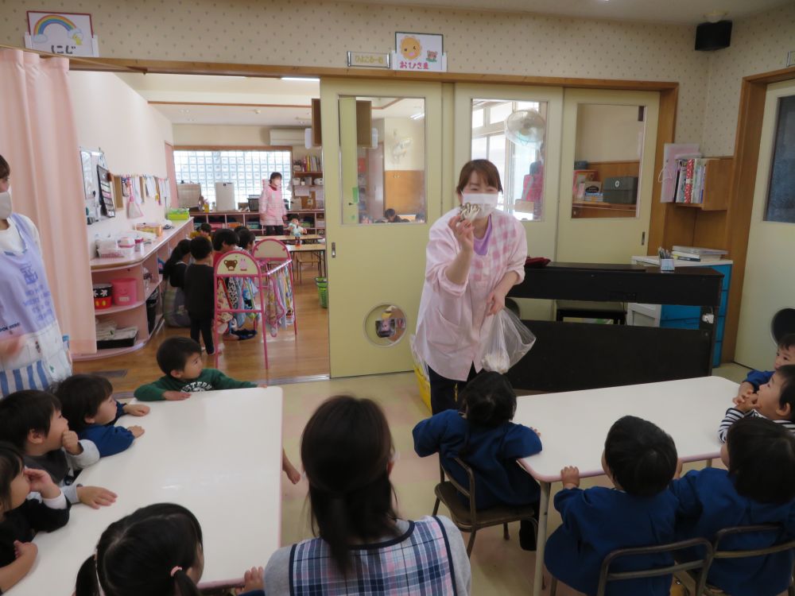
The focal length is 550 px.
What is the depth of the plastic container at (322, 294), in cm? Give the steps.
Edges: (321, 277), (324, 308)
Actual size ≈ 35.2 cm
Size in the image = √((324 − 321)² + (308 − 277)²) = 31 px
Depth = focal length × actual size ÷ size in the image = 550 × 35.2 ÷ 31 = 624.5 cm
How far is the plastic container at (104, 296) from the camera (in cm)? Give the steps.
Edges: (102, 283), (102, 309)
Actual size ≈ 21.1 cm
Size in the image = 309 − 283 = 26 px
Depth = focal length × actual size ÷ size in the image = 550 × 21.1 ÷ 26 = 446.3 cm
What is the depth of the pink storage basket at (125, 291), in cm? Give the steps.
Edges: (124, 278), (124, 305)
Actual size ≈ 23.4 cm
Size in the image = 305 − 278 = 27 px
Depth = focal length × actual size ÷ size in the image = 550 × 23.4 ÷ 27 = 476.7 cm
